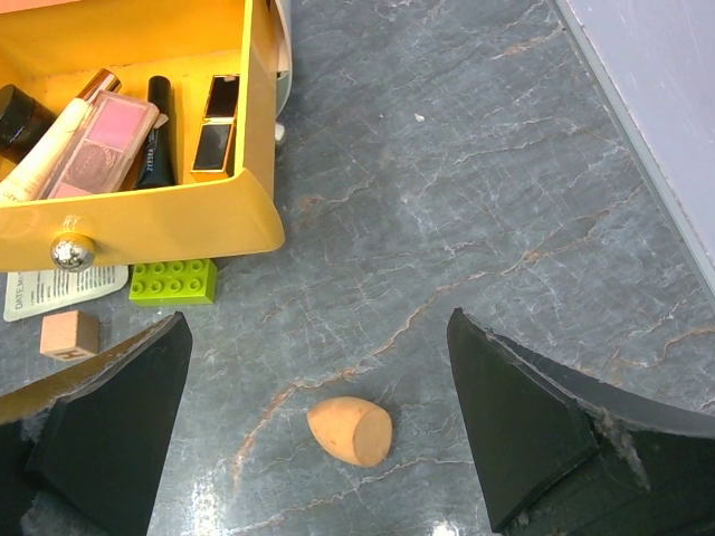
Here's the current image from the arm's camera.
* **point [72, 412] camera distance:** 3.0 inches.
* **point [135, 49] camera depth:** 13.3 inches.
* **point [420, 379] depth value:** 13.3 inches.
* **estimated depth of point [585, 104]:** 16.5 inches.
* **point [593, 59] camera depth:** 17.8 inches.
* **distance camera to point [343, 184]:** 16.1 inches.
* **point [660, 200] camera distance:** 15.0 inches.
